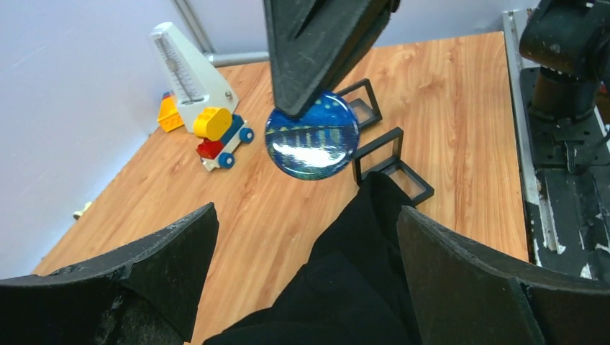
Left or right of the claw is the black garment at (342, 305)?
right

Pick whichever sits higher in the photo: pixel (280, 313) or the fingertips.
the fingertips

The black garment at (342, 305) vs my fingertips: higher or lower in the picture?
lower

